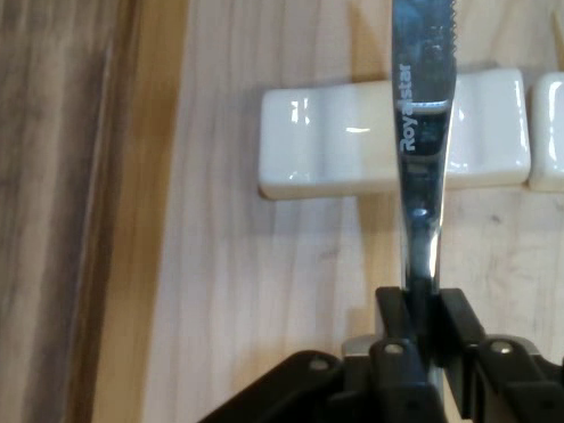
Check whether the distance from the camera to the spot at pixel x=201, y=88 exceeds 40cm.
no

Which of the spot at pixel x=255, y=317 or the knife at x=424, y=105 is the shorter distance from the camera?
the knife at x=424, y=105

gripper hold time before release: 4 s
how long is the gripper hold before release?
The hold before release is 4 s.

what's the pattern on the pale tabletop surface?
wood grain

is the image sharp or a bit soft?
a bit soft

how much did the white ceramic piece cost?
can't tell from the photo

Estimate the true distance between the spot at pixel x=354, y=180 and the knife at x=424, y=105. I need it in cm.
11.0cm

